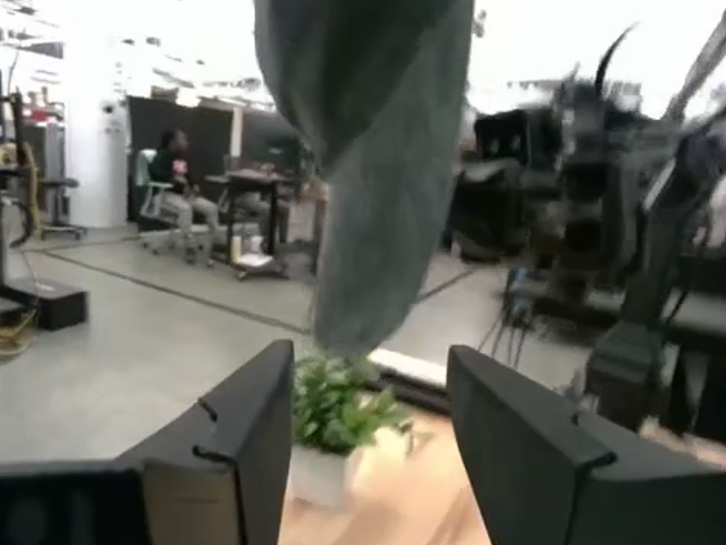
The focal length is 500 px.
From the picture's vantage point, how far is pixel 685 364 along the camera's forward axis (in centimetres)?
91.6

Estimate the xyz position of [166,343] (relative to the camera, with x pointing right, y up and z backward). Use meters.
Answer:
(-1.204, -0.432, -2.966)

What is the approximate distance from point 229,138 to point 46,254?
6.853 feet

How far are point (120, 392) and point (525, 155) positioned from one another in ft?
8.13

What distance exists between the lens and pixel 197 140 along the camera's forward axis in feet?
15.83

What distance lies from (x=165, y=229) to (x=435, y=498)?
508.4 cm

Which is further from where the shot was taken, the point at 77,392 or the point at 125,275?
the point at 125,275

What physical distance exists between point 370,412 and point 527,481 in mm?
444

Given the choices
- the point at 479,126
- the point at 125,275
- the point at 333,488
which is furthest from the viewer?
the point at 125,275

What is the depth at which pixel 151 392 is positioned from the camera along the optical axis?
237.7 cm

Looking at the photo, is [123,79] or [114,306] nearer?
[114,306]

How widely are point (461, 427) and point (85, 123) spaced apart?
5505 millimetres

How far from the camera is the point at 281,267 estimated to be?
15.295 feet

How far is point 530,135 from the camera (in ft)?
1.09

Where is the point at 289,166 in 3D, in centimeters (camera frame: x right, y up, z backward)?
(-73.5, 104.8, -490.1)

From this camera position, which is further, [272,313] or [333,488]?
[272,313]

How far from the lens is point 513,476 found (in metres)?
0.08

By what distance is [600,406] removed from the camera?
2.133ft

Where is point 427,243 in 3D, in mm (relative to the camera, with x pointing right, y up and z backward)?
(21, 10, -165)

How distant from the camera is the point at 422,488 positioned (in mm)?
560

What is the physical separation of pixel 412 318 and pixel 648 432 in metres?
3.24

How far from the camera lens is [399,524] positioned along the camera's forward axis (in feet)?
1.64

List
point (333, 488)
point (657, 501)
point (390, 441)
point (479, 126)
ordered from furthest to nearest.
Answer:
point (390, 441), point (333, 488), point (479, 126), point (657, 501)
